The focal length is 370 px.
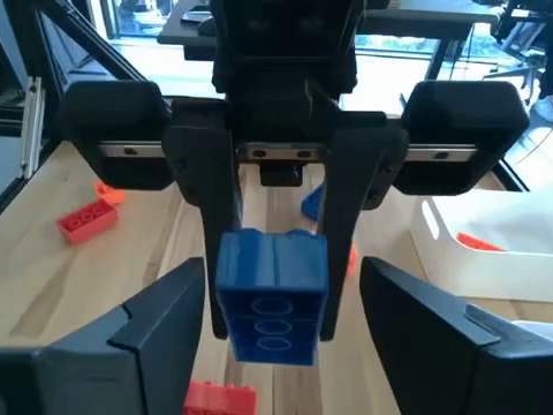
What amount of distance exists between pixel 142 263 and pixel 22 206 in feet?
0.654

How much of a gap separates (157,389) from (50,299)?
14.98 inches

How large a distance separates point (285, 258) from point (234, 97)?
0.086 meters

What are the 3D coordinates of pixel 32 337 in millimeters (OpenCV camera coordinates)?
(-235, 125, 341)

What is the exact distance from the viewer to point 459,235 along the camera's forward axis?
47.9cm

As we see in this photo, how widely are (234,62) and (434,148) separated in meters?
0.096

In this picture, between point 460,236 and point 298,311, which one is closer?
point 298,311

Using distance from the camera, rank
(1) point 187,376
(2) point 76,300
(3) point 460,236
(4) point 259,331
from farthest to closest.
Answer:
(3) point 460,236, (2) point 76,300, (4) point 259,331, (1) point 187,376

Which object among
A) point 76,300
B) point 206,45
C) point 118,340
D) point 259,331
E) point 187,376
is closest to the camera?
point 118,340

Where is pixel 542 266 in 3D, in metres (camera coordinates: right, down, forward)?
(0.268, 0.060, 0.395)

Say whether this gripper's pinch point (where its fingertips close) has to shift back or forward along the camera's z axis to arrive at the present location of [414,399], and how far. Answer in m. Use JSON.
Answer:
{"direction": "back", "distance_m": 0.030}

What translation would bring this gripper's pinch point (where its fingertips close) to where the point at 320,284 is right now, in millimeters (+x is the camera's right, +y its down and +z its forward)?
(8, 0, -14)

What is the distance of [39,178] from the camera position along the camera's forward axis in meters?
0.522

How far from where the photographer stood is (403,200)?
0.564 m

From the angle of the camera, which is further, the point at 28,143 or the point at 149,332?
the point at 28,143

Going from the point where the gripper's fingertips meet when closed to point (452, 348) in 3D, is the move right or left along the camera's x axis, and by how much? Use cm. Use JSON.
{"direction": "right", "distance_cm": 2.7}

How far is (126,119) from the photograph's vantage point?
16.0 centimetres

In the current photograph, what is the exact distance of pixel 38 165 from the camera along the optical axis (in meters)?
0.542

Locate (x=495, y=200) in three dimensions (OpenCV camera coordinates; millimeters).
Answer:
(286, -10, 507)

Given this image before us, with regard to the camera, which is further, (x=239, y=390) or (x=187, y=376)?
(x=239, y=390)

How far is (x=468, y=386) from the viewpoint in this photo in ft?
0.207

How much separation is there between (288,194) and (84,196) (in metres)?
0.288

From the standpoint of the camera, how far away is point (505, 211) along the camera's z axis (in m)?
0.516

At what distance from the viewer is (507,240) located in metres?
0.517

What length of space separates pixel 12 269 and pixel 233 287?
1.375 feet

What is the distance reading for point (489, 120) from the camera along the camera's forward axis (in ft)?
0.517

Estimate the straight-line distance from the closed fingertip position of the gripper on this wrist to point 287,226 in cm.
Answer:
38.6
